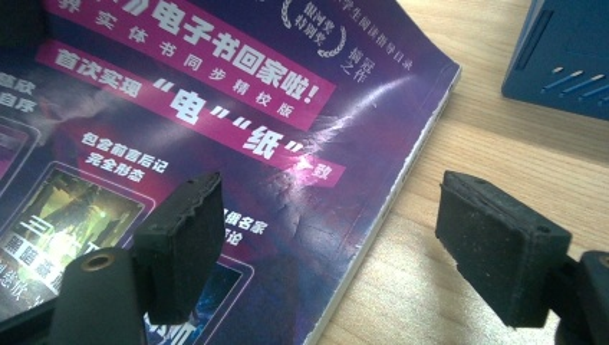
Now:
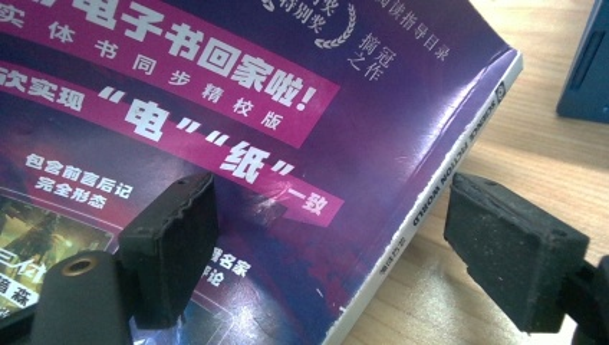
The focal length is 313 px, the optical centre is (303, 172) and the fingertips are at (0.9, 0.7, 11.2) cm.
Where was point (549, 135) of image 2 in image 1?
[494, 113]
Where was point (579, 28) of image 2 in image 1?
[520, 20]
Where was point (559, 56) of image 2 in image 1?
[503, 43]
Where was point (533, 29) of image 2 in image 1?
[481, 17]
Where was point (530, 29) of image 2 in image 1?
[479, 17]
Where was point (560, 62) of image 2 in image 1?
[505, 49]
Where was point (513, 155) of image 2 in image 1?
[464, 130]
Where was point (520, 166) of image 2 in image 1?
[469, 139]
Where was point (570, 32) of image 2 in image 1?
[513, 23]
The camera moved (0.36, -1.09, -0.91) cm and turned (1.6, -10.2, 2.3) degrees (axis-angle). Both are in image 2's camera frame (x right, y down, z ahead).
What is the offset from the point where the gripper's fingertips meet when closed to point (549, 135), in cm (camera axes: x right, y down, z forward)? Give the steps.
In image 1: (494, 113)
Lens distortion: small
Corrected for the turn = (494, 113) rotated by (-1.6, 10.2, -2.3) degrees = (576, 105)
Shift in y = 105 − 135 = -30 px
Pixels from centre = 105 − 172 = -67 px
Depth = (focal length × move down − pixels from centre × move ahead) ÷ shift = (313 × (-1.09) − (-67) × (-0.91)) ÷ (-30) = (-341.17 − 60.97) ÷ (-30) = -402.14 ÷ (-30) = 13.4 cm
Right of the camera = (x − centre x) × depth ÷ focal length = (549 − 303) × 13.4 ÷ 313 = 10.5 cm
Down from the camera = (y − centre y) × depth ÷ focal length = (135 − 172) × 13.4 ÷ 313 = -1.6 cm
Offset = (right, down, depth) − fingertips = (10.5, -1.6, 13.4) − (0.9, 0.7, 11.2) = (9.6, -2.3, 2.2) cm
Would the fingertips close on that exact spot? no
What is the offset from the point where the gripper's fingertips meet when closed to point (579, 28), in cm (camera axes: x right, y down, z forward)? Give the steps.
In image 1: (520, 20)
Lens distortion: small
Corrected for the turn = (520, 20) rotated by (-1.6, 10.2, -2.3) degrees = (603, -3)
Shift in y = -3 − 28 = -31 px
Pixels from centre = -3 − 172 = -175 px
Depth = (focal length × move down − pixels from centre × move ahead) ÷ shift = (313 × (-1.09) − (-175) × (-0.91)) ÷ (-31) = (-341.17 − 159.25) ÷ (-31) = -500.42 ÷ (-31) = 16.1 cm
Right of the camera = (x − centre x) × depth ÷ focal length = (579 − 303) × 16.1 ÷ 313 = 14.2 cm
Down from the camera = (y − centre y) × depth ÷ focal length = (28 − 172) × 16.1 ÷ 313 = -7.4 cm
Offset = (right, down, depth) − fingertips = (14.2, -7.4, 16.1) − (0.9, 0.7, 11.2) = (13.3, -8.1, 4.9) cm
Would the fingertips close on that exact spot? no
